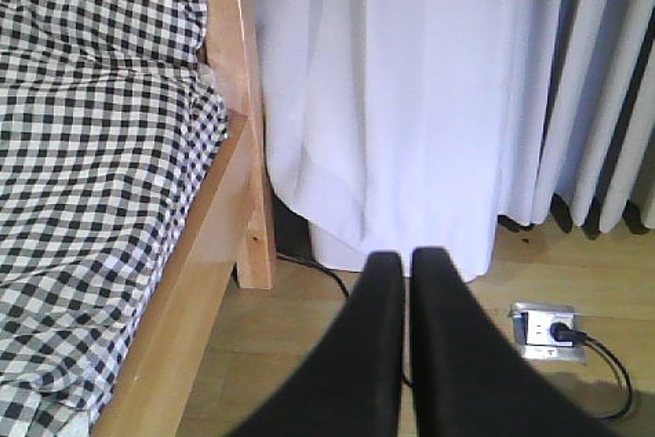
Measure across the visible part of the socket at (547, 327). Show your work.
Real span ≈ 9.8 cm
Edges: (546, 358), (549, 305)
Span in the image = √((549 − 546)² + (358 − 305)²) = 53 px
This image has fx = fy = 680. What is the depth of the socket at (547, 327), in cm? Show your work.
Distance from the camera = focal length × real span / span in the image = 680 × 9.8 / 53 = 125.7 cm
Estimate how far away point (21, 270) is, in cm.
63.9
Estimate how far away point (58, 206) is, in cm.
72.0
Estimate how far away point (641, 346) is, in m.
1.261
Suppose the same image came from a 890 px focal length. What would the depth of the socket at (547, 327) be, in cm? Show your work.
Distance from the camera = focal length × real span / span in the image = 890 × 9.8 / 53 = 164.6 cm
